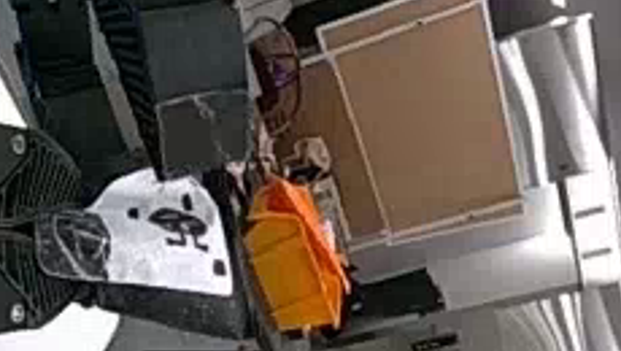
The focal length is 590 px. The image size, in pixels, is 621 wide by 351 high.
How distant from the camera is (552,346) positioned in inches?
178.72

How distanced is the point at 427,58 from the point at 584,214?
1721 millimetres

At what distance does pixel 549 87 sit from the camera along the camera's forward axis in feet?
12.74

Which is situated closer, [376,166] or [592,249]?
[376,166]

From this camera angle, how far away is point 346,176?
3710 mm

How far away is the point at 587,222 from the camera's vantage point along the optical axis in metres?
4.19

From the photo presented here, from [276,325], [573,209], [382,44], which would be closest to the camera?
[276,325]

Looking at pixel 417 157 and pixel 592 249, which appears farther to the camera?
pixel 592 249

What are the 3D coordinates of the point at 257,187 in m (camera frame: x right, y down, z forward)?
(-0.142, 0.034, 1.561)

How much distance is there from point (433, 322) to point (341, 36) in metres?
2.45

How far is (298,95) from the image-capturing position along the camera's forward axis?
11.377ft

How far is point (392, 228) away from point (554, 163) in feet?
3.93

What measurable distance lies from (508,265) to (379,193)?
1.84 m

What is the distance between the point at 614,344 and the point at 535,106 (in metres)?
2.05

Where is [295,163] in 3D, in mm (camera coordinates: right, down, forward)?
(-82, -60, 3079)

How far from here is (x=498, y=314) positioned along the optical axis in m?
4.53

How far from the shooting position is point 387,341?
4.68 meters

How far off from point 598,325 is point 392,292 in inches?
62.70

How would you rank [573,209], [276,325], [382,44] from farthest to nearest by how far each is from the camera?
[573,209] > [382,44] > [276,325]

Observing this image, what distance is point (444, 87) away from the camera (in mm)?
3490

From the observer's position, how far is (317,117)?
11.776 feet

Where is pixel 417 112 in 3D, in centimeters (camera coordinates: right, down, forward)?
(62.2, -36.8, 354.7)

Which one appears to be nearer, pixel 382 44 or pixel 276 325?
pixel 276 325
